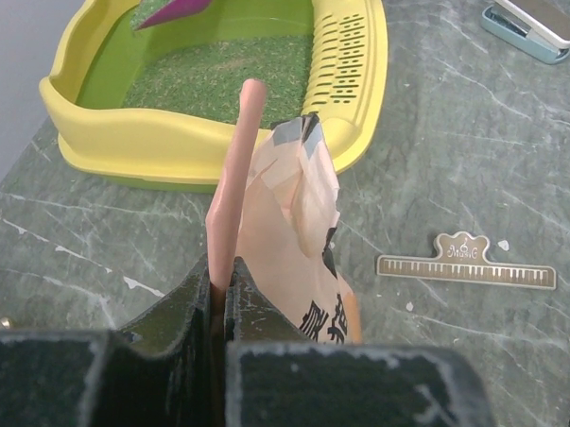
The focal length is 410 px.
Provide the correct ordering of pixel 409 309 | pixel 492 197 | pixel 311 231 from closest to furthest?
pixel 311 231, pixel 409 309, pixel 492 197

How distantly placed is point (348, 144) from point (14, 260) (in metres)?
0.440

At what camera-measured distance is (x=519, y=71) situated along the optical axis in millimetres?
489

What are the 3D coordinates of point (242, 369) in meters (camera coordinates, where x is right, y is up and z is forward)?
(-0.004, -0.013, 0.033)

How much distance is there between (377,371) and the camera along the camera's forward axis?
0.111 ft

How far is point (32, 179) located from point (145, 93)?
20.5cm

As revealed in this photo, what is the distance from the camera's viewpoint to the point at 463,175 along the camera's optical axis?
1.458 ft

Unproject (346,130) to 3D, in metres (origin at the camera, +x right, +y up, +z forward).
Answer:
(0.054, 0.074, 0.374)

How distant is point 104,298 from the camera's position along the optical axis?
449 millimetres

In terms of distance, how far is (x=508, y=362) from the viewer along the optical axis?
36.3 centimetres

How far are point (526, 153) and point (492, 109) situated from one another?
6.4cm

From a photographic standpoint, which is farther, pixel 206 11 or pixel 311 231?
pixel 206 11

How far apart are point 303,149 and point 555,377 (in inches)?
12.20

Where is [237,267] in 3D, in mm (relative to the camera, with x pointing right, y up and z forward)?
(-15, -17, 129)

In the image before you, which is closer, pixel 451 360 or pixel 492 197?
pixel 451 360

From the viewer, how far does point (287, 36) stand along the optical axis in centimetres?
55.5

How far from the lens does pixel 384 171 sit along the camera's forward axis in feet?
1.512

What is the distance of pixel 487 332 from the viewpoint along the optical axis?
37.6 cm

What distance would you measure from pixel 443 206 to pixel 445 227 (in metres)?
0.023

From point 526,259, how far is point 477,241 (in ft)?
0.144

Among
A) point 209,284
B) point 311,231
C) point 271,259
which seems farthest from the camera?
point 311,231

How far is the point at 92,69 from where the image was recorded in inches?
19.88

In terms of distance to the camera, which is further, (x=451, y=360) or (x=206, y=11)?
(x=206, y=11)
